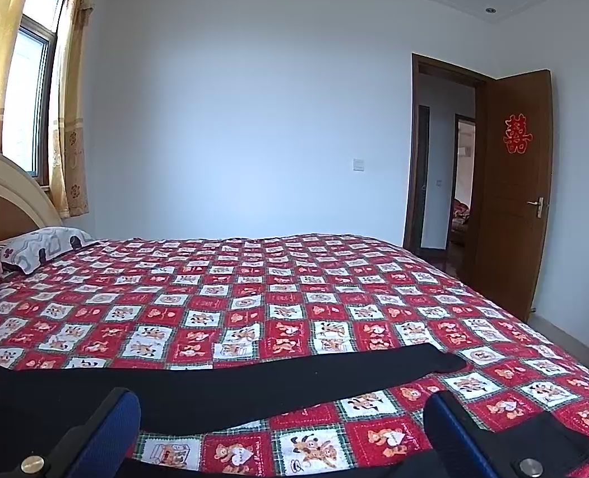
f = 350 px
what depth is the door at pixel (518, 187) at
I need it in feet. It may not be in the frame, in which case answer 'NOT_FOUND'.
8

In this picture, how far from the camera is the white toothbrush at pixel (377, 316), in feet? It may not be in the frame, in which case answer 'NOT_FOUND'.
NOT_FOUND

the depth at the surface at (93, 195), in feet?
8

